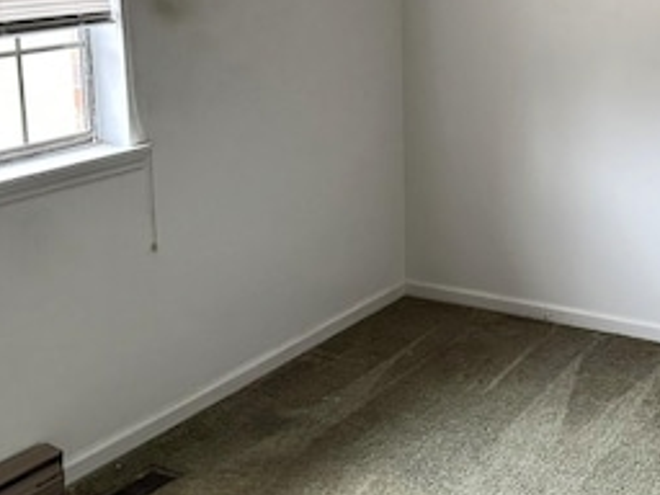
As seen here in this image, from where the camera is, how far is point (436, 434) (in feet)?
11.3

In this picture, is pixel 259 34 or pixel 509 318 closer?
pixel 259 34

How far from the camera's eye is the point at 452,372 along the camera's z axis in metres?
3.87

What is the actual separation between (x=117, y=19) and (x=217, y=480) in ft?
4.30

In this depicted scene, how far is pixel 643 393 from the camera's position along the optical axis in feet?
11.9

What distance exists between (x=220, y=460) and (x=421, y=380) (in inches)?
30.5

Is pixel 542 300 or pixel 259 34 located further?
pixel 542 300

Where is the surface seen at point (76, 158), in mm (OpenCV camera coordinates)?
(-677, -248, 3162)

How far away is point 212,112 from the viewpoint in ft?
11.6

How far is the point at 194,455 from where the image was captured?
11.2 feet

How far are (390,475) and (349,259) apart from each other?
1.19 meters

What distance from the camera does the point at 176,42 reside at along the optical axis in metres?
3.35

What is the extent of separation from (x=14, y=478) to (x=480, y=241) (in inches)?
78.3

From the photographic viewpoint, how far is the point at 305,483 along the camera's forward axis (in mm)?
3232

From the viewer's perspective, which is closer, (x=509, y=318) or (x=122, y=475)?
(x=122, y=475)

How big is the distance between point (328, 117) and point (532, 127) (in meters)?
0.76

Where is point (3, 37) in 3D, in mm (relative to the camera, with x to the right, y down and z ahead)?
(-822, -543, 2973)

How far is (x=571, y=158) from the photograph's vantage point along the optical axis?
404 cm

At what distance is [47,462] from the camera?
10.3ft

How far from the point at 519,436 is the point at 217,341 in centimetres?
102

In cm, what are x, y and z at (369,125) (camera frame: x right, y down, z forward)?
(15, -46, 424)
